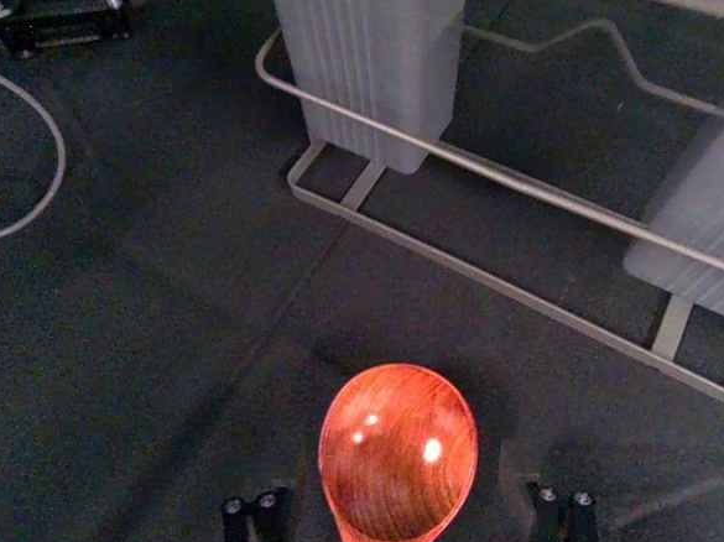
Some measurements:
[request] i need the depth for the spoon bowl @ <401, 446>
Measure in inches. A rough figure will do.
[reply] 8
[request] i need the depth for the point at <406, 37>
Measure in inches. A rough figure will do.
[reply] 6
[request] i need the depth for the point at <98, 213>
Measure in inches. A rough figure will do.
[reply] 11
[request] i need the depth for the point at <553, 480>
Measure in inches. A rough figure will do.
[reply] 8
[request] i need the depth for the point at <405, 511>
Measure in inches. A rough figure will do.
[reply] 7
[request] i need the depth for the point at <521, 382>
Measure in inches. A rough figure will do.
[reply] 9
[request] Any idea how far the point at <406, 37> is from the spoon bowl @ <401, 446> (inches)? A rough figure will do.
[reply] 6
